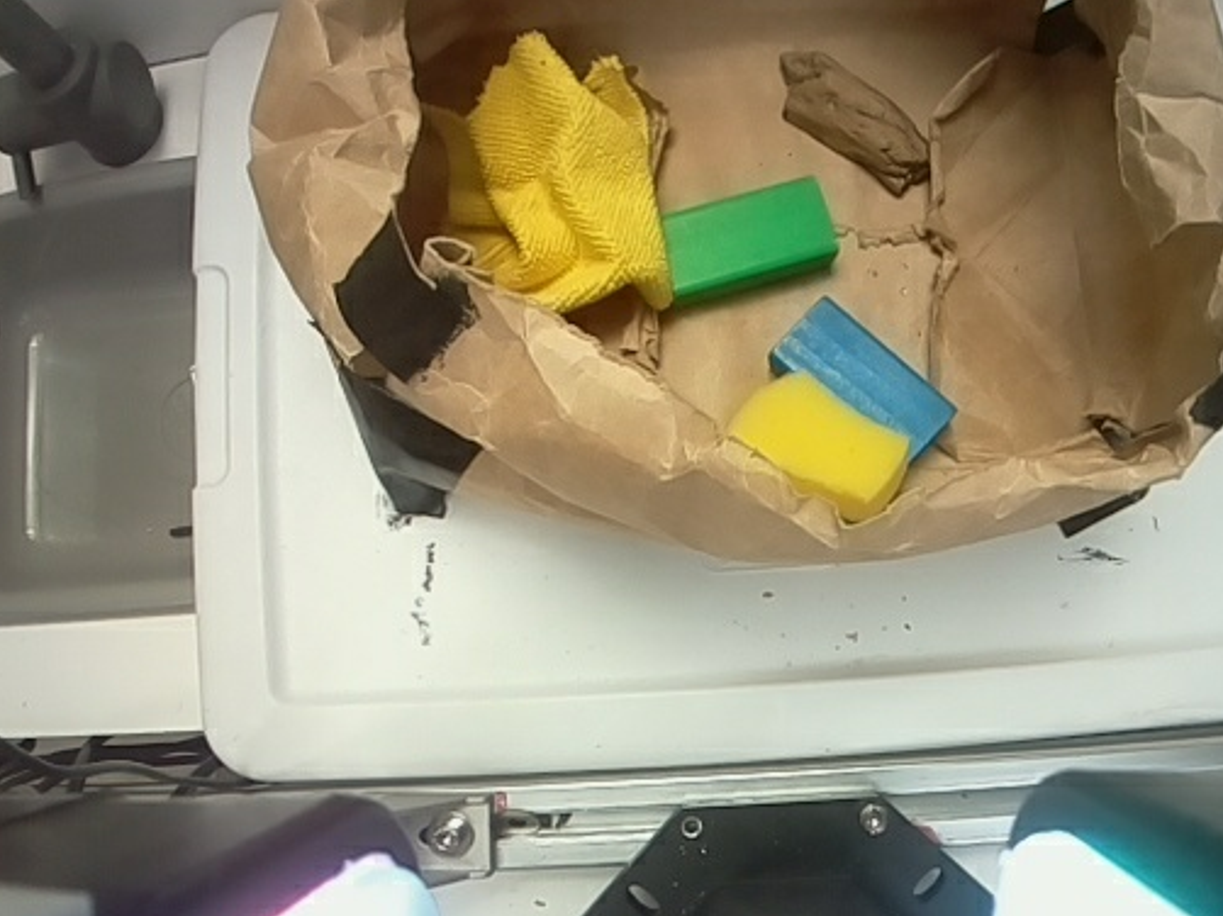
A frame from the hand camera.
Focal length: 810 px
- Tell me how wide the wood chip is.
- 25 millimeters
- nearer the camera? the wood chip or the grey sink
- the wood chip
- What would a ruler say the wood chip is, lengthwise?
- 67 millimeters
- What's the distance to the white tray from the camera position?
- 284 millimeters
